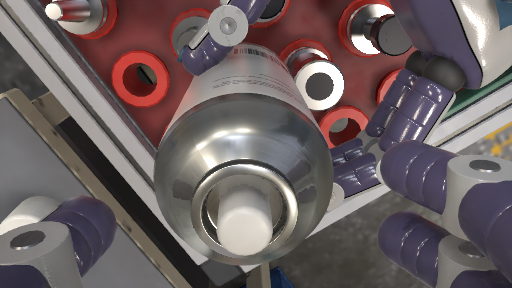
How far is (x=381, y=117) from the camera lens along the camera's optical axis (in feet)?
0.736

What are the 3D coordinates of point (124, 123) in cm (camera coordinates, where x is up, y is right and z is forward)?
(2.1, -13.6, 43.7)

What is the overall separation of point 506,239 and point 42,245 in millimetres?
98

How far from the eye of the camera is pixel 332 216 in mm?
479

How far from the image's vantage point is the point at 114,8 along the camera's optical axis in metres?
0.411

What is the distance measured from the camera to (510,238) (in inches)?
3.12

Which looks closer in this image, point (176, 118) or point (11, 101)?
point (176, 118)

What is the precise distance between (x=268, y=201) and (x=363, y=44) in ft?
1.044

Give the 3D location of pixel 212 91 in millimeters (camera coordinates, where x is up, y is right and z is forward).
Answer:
(18, -15, 148)

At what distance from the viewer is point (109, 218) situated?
120mm

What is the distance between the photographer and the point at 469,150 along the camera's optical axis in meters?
1.270

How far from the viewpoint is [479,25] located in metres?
0.178

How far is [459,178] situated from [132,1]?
398 millimetres

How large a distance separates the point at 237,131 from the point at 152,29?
1.121ft

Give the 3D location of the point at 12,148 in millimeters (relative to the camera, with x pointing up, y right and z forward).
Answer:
(-5, -272, 473)

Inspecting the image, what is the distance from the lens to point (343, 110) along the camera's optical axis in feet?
1.483

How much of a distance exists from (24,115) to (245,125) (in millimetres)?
425

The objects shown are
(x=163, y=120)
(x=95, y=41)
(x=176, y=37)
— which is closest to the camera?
(x=176, y=37)

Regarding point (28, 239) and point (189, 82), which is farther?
point (189, 82)

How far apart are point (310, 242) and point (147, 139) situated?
996 mm

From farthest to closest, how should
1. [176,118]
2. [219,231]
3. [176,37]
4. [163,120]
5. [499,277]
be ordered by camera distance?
[163,120] → [176,37] → [176,118] → [219,231] → [499,277]

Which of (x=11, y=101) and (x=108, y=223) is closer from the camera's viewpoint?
(x=108, y=223)

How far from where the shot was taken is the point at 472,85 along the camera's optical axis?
0.194m
